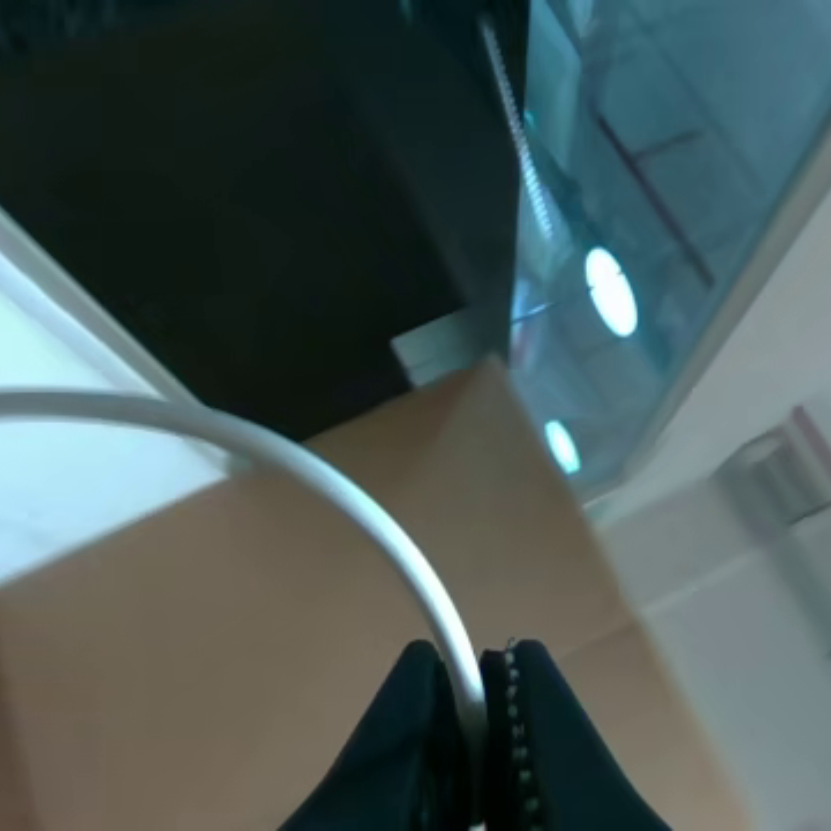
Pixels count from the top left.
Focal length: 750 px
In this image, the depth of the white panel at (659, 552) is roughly 354cm.
